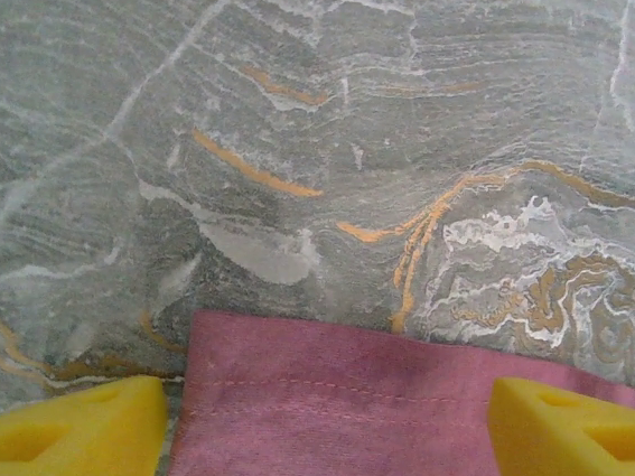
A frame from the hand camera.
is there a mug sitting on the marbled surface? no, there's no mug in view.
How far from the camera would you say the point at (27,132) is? About 9.0 centimetres
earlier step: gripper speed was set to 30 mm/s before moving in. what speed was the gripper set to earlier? it was set to 30 mm/s.
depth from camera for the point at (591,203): About 12.2 centimetres
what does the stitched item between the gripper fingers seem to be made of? woven fabric
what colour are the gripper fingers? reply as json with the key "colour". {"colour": "yellow"}
